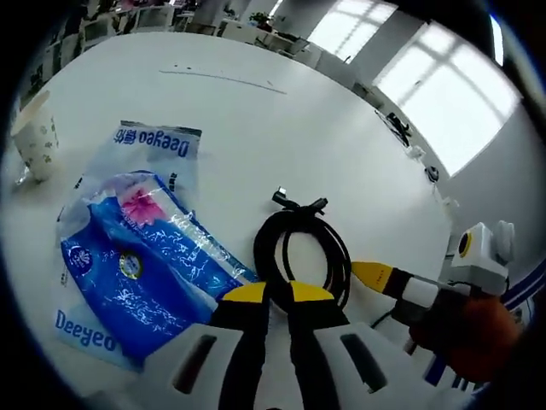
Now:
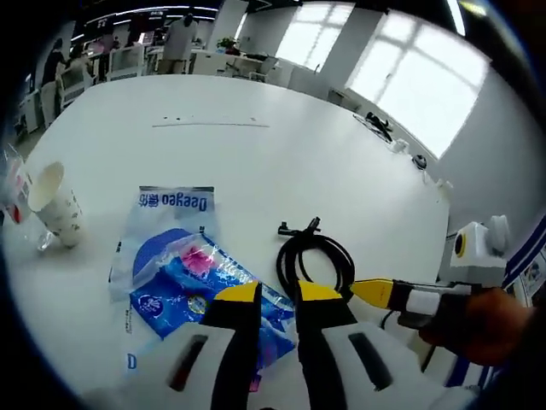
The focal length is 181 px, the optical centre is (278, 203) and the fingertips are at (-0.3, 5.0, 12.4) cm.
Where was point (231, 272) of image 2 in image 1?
[182, 227]
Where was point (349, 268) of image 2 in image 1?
[343, 263]
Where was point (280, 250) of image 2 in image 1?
[264, 222]
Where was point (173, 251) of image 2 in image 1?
[109, 189]
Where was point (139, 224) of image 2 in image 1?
[107, 161]
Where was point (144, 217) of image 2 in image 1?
[115, 154]
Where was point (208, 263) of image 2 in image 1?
[155, 212]
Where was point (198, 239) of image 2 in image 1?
[149, 180]
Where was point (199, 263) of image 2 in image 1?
[143, 211]
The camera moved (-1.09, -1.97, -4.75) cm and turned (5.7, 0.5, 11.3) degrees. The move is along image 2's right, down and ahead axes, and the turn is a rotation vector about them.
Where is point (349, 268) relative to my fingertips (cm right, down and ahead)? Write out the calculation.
In image 1: (343, 263)
Lens distortion: small
Without the rotation = (343, 263) rotated by (-5.7, -0.5, -11.3) degrees = (356, 269)
Shift in x = 356 − 349 = 7 px, too small to triangulate
Depth ≈ 21.9 cm
Right of the camera ≈ 9.5 cm
Down from the camera ≈ 8.7 cm
From the fingertips = (right, down, depth) − fingertips = (9.5, 8.7, 21.9) − (-0.3, 5.0, 12.4) = (9.8, 3.7, 9.5) cm
If I closed now, would that point be between the fingertips? no
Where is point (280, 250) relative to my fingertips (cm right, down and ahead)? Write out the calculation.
In image 1: (264, 222)
Lens distortion: small
Without the rotation = (264, 222) rotated by (-5.7, -0.5, -11.3) degrees = (268, 243)
Shift in x = 268 − 280 = -12 px
Pixels from centre = 268 − 278 = -10 px
Depth = (focal length × move right − pixels from centre × move ahead) / shift = (181 × (-1.09) − (-10) × (-4.75)) / (-12) = (-197.29 − 47.5) / (-12) = -244.79 / (-12) = 20.4 cm
Right of the camera = (x − centre x) × depth / focal length = (280 − 278) × 20.4 / 181 = 0.2 cm
Down from the camera = (y − centre y) × depth / focal length = (250 − 203) × 20.4 / 181 = 5.3 cm
From the fingertips = (right, down, depth) − fingertips = (0.2, 5.3, 20.4) − (-0.3, 5.0, 12.4) = (0.5, 0.3, 8.0) cm
If I closed now, would that point be between the fingertips? no
